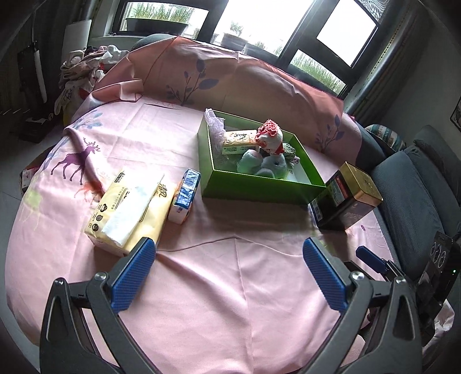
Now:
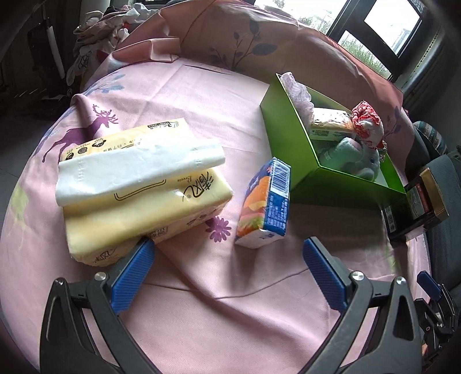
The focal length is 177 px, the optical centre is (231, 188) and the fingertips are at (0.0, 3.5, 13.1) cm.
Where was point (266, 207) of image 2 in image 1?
[178, 194]
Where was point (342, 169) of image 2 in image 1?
[247, 172]
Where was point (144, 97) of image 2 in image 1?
[116, 132]
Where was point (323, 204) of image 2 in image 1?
[238, 199]
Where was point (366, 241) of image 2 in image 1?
[285, 226]
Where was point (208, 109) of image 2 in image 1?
[158, 140]
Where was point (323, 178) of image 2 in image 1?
[221, 178]
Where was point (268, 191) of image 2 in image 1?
[181, 186]
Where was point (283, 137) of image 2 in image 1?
[204, 155]
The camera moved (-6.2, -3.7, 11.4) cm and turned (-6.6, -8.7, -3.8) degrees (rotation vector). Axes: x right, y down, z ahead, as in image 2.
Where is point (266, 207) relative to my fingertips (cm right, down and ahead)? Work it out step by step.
Same point in image 1: (178, 194)
Lens distortion: small
Without the rotation = (178, 194) rotated by (6.6, 8.7, 3.8) degrees = (206, 171)
Shift in x = 206 − 266 = -60 px
Pixels from centre = 206 − 231 = -25 px
Depth = (focal length × move right − pixels from centre × move ahead) / shift = (177 × (-6.2) − (-25) × 11.4) / (-60) = (-1097.4 − (-285)) / (-60) = -812.4 / (-60) = 13.5 cm
Right of the camera = (x − centre x) × depth / focal length = (266 − 231) × 13.5 / 177 = 2.7 cm
Down from the camera = (y − centre y) × depth / focal length = (207 − 188) × 13.5 / 177 = 1.4 cm
From the fingertips = (right, down, depth) − fingertips = (2.7, 1.4, 13.5) − (0.0, 3.5, 13.1) = (2.7, -2.1, 0.4) cm
Between the fingers? maybe
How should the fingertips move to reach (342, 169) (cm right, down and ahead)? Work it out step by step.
Same point in image 1: (247, 172)
Lens distortion: too large to triangulate
Estimated depth ≈ 19.9 cm
Right of the camera ≈ 14.6 cm
Down from the camera ≈ -2.4 cm
From the fingertips = (right, down, depth) − fingertips = (14.6, -2.4, 19.9) − (0.0, 3.5, 13.1) = (14.6, -5.9, 6.8) cm
Between the fingers? no
